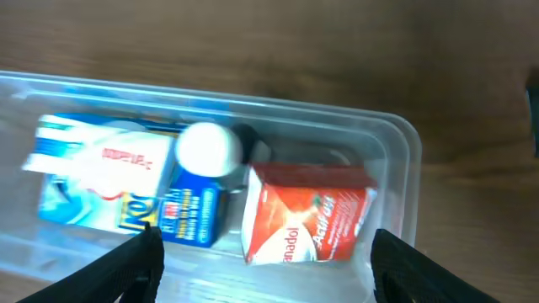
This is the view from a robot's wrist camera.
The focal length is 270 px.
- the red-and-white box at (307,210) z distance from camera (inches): 7.3
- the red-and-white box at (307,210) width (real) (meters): 0.084
